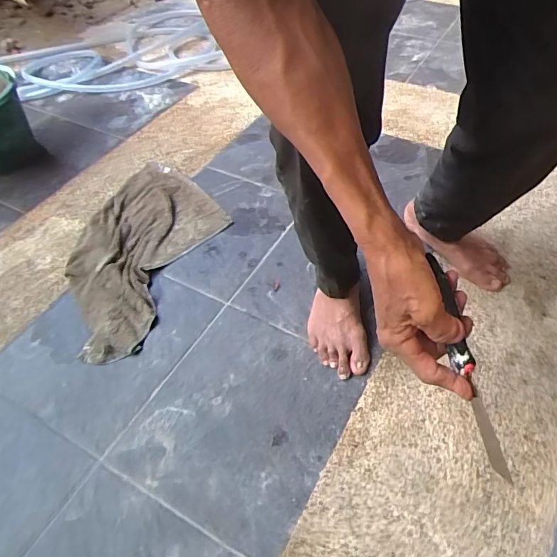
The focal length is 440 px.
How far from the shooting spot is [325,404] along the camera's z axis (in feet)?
2.27

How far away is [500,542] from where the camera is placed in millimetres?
541

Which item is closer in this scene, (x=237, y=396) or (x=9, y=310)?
(x=237, y=396)

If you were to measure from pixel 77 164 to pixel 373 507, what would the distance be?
1057 mm

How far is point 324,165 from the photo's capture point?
13.32 inches

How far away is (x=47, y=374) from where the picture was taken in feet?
2.67

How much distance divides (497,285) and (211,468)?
0.56m

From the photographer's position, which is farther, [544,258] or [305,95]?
[544,258]

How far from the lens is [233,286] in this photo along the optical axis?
0.86 m

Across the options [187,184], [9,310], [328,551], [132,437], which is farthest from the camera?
[187,184]

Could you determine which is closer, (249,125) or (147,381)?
(147,381)

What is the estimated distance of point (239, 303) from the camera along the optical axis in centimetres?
83.3

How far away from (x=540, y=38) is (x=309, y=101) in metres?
0.27

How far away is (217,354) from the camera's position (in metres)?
0.78

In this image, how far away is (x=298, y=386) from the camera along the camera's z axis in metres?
0.72

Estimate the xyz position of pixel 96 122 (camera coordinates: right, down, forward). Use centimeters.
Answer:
(-47.4, -42.5, 124.8)

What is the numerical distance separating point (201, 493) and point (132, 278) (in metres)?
0.40

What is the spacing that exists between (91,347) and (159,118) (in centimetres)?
72.4

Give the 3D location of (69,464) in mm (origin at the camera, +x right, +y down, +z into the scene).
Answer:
(-290, 264, 714)

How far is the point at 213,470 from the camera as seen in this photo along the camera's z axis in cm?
66.8

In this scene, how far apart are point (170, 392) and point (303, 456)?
0.779 feet

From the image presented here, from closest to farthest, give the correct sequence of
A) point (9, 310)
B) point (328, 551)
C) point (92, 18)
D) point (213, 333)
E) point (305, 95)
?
1. point (305, 95)
2. point (328, 551)
3. point (213, 333)
4. point (9, 310)
5. point (92, 18)

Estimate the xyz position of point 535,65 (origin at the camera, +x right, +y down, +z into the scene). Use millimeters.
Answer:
(268, -222, 401)
